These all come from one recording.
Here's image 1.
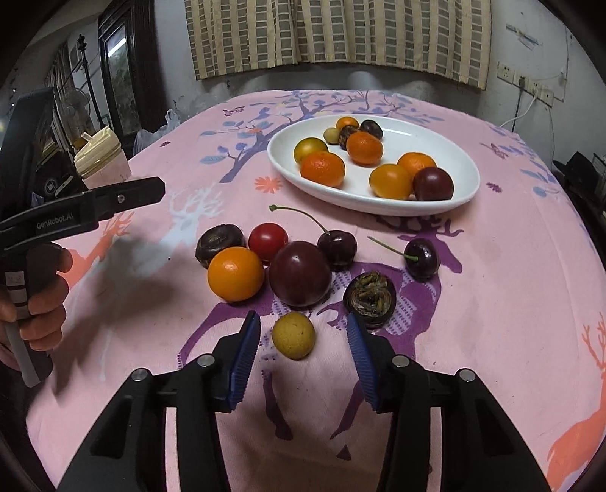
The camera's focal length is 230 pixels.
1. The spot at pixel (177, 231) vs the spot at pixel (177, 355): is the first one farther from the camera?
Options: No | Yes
Yes
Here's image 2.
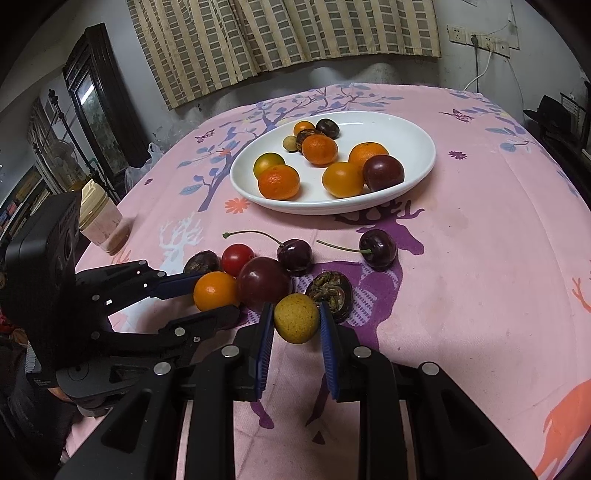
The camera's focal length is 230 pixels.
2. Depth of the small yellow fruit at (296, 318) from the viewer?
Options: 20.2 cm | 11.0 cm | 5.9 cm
11.0 cm
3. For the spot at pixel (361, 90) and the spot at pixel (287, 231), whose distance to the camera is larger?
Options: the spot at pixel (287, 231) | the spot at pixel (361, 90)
the spot at pixel (361, 90)
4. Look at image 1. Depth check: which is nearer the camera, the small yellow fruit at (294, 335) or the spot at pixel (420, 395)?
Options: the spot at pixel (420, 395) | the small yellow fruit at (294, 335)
the spot at pixel (420, 395)
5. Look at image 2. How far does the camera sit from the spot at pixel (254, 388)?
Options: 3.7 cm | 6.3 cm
6.3 cm
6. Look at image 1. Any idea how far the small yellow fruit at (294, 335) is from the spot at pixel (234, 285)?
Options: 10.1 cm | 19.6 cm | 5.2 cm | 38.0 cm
5.2 cm
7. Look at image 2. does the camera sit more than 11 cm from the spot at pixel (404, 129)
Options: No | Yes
Yes
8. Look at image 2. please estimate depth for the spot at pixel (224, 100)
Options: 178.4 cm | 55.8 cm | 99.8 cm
99.8 cm
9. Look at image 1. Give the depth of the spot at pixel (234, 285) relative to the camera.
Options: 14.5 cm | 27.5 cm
14.5 cm
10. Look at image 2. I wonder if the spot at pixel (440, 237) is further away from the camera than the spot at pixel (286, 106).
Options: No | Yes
No
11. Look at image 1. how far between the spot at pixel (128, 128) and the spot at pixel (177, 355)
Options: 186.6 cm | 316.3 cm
186.6 cm
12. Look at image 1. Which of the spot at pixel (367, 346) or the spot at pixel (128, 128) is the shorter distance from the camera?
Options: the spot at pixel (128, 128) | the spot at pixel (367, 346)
the spot at pixel (367, 346)
